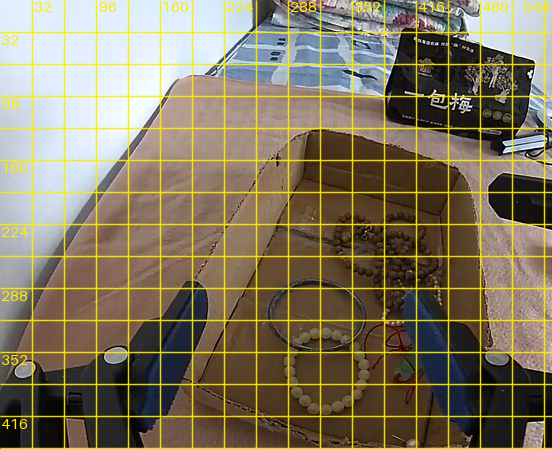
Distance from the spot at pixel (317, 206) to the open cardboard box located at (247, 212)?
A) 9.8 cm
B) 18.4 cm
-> A
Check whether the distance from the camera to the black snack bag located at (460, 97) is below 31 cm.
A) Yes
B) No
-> B
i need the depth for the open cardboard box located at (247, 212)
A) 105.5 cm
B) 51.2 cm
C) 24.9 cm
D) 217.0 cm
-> C
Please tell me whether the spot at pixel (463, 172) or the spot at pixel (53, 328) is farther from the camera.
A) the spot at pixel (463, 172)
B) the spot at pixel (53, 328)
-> A
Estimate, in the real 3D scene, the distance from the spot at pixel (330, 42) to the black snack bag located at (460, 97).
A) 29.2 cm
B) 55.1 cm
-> B
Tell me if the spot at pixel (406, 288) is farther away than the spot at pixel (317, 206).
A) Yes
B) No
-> B
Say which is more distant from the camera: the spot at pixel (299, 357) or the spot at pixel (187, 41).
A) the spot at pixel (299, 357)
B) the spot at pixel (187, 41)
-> B
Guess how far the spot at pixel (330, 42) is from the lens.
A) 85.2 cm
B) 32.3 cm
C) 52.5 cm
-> A
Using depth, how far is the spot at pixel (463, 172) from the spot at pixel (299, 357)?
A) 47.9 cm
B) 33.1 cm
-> B
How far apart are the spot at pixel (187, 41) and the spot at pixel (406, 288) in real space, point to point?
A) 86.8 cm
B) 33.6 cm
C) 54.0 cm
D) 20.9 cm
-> C
